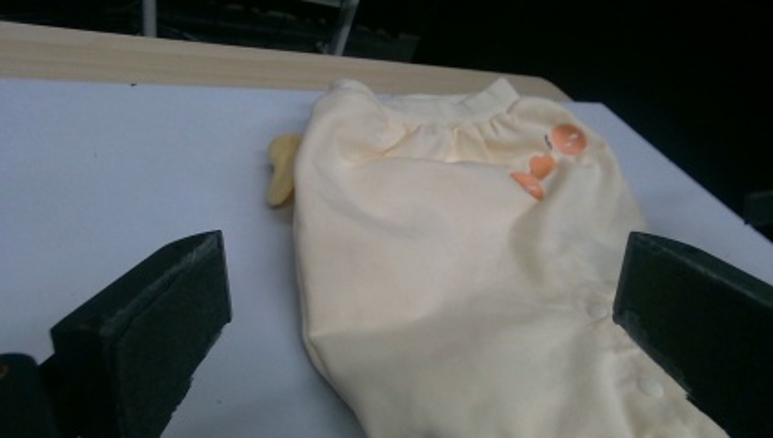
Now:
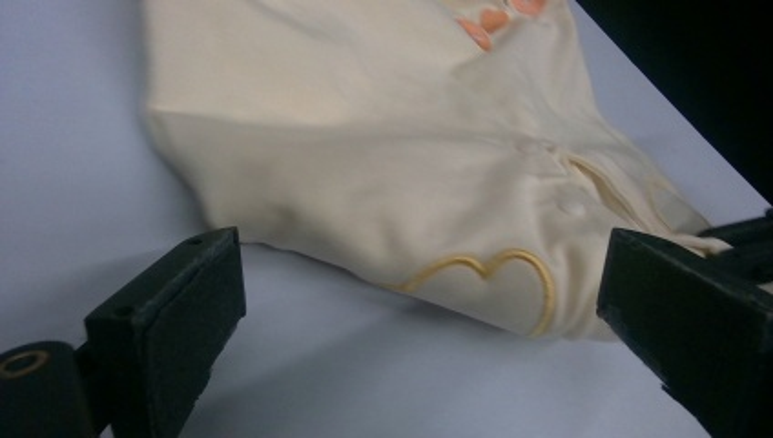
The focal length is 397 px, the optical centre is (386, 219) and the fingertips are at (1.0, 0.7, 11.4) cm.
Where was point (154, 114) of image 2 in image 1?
[311, 340]
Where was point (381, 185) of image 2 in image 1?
[494, 397]
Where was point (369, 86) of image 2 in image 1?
[452, 266]
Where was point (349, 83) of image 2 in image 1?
[438, 269]
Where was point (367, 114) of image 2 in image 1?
[455, 295]
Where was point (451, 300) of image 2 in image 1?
out of view
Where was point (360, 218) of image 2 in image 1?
[483, 432]
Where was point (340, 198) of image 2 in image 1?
[465, 415]
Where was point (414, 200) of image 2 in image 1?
[520, 407]
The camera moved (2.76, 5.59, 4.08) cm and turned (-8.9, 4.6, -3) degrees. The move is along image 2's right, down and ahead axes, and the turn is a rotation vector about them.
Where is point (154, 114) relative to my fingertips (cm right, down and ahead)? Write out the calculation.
Match in image 1: (311, 340)
Lens distortion: small
Corrected for the turn = (311, 340) rotated by (8.9, -4.6, 3) degrees = (276, 272)
Shift in y = 272 - 114 = 158 px
Pixels from centre = 272 - 219 = 53 px
Depth = (focal length * move down - pixels from centre * move ahead) / shift = (397 * 5.59 - 53 * 4.08) / 158 = (2219.23 - 216.24) / 158 = 2002.99 / 158 = 12.7 cm
Right of the camera = (x - centre x) * depth / focal length = (154 - 386) * 12.7 / 397 = -7.4 cm
Down from the camera = (y - centre y) * depth / focal length = (114 - 219) * 12.7 / 397 = -3.4 cm
Offset = (right, down, depth) - fingertips = (-7.4, -3.4, 12.7) - (1.0, 0.7, 11.4) = (-8.4, -4.1, 1.3) cm
Would closing now pinch that exact spot? no
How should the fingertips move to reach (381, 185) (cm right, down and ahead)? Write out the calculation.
Match in image 1: (494, 397)
Lens distortion: small
Corrected for the turn = (494, 397) rotated by (8.9, -4.6, 3) degrees = (448, 329)
Shift in y = 329 - 185 = 144 px
Pixels from centre = 329 - 219 = 110 px
Depth = (focal length * move down - pixels from centre * move ahead) / shift = (397 * 5.59 - 110 * 4.08) / 144 = (2219.23 - 448.8) / 144 = 1770.43 / 144 = 12.3 cm
Right of the camera = (x - centre x) * depth / focal length = (381 - 386) * 12.3 / 397 = -0.2 cm
Down from the camera = (y - centre y) * depth / focal length = (185 - 219) * 12.3 / 397 = -1.1 cm
Offset = (right, down, depth) - fingertips = (-0.2, -1.1, 12.3) - (1.0, 0.7, 11.4) = (-1.2, -1.8, 0.9) cm
Would closing now pinch that exact spot? maybe
